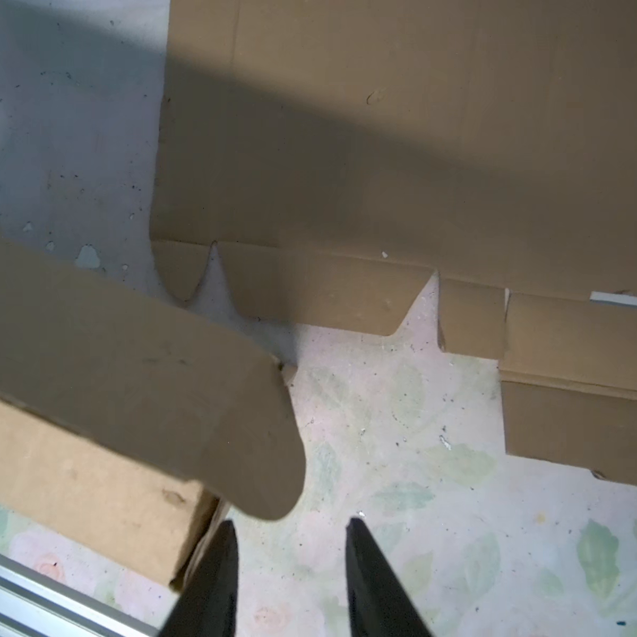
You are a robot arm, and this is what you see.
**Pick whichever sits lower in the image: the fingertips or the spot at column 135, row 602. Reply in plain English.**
In the image, the spot at column 135, row 602 appears lower than the fingertips.

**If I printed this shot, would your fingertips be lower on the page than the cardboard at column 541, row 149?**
Yes.

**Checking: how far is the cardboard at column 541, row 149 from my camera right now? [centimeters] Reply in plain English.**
23.9 cm from the camera.

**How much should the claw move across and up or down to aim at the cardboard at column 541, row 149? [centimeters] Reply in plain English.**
Jog 17.2 cm right and 8.2 cm up.

